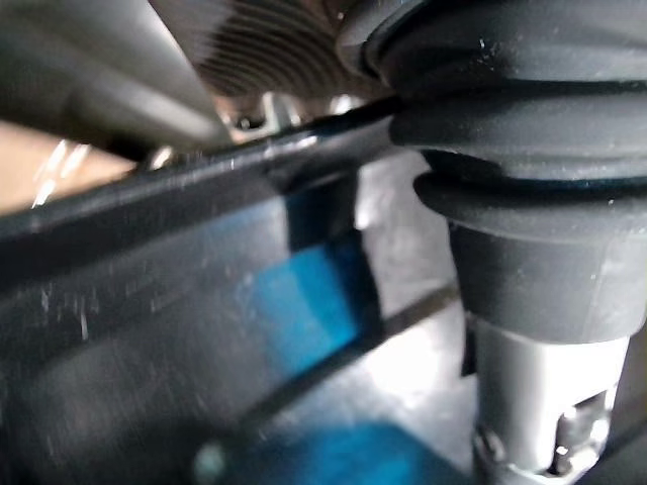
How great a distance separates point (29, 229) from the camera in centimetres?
6.2

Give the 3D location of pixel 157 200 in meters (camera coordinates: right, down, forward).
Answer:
(-0.041, -0.012, 0.072)

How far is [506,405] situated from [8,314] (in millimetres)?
142

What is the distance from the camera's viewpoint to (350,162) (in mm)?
101

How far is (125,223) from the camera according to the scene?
0.259ft

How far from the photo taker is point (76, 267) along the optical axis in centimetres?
9.3

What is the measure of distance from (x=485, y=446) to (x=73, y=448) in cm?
14.4

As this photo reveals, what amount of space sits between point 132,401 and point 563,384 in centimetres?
13.7

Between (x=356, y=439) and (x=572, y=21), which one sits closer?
(x=572, y=21)

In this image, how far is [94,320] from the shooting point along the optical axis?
0.10 m

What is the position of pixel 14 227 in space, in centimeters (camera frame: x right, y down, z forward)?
(-6.3, -0.5, 6.0)

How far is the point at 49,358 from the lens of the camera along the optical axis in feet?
0.31

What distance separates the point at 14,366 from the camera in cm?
8.8

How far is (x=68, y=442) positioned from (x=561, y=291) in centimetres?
16.3

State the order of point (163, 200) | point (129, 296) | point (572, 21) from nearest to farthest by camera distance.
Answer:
1. point (572, 21)
2. point (163, 200)
3. point (129, 296)

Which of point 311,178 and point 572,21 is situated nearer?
point 572,21

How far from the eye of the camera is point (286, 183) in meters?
0.10

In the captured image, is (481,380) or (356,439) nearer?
(481,380)

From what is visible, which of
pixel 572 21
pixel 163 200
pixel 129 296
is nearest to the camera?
pixel 572 21

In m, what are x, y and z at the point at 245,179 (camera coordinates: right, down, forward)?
(-0.023, -0.019, 0.080)

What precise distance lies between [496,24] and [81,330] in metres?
0.13

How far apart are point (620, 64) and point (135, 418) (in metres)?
0.16

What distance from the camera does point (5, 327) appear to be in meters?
0.09
